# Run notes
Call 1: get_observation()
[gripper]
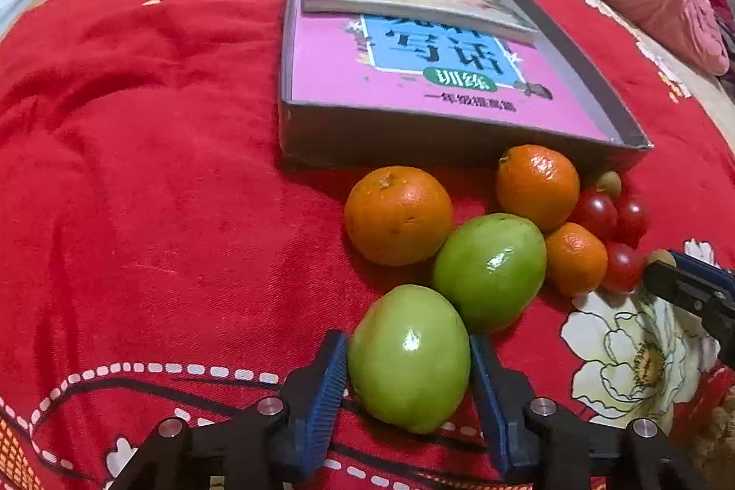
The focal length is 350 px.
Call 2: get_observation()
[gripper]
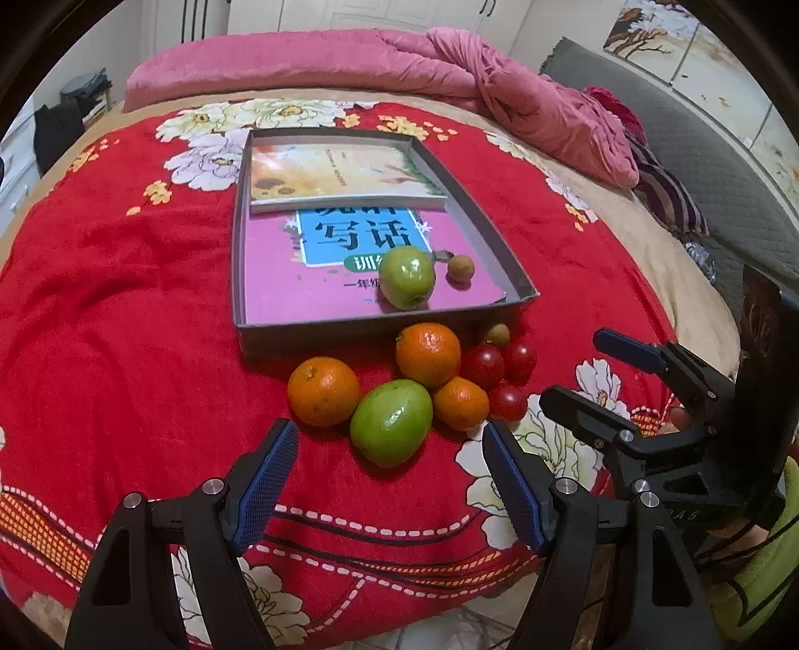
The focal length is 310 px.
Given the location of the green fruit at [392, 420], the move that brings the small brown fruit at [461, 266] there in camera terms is 5.7 cm to the left, 10.4 cm down and 8.5 cm back.
